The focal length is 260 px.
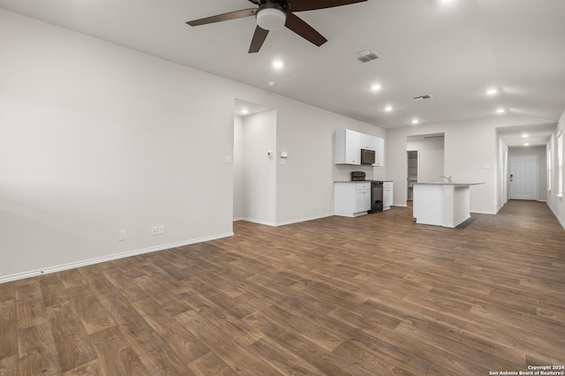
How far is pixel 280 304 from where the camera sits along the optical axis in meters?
2.12

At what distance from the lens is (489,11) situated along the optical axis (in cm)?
249

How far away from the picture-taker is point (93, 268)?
297 cm

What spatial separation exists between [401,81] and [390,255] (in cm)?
299

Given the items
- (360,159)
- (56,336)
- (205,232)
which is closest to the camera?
(56,336)

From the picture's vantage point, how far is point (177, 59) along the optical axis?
148 inches

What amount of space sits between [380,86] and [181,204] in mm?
4053

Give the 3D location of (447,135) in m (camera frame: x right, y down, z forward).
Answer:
(4.96, -1.58, 7.83)

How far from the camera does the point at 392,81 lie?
450cm

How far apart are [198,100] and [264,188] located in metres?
2.27

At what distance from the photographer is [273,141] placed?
545 cm

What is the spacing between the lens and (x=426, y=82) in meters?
4.52

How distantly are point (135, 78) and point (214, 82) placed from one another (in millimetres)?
1232

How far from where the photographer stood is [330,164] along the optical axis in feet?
22.4

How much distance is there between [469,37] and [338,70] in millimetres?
1675

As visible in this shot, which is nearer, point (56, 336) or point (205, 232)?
point (56, 336)

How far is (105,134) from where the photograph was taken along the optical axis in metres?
3.24

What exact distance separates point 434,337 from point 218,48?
12.4 feet

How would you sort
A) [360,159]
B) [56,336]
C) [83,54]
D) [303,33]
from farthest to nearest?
[360,159]
[83,54]
[303,33]
[56,336]

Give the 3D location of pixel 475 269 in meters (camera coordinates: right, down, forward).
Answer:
(2.17, 0.92, 2.92)

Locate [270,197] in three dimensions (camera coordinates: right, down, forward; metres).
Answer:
(-0.25, 0.20, 5.52)

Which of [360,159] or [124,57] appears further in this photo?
[360,159]

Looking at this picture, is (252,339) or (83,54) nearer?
(252,339)
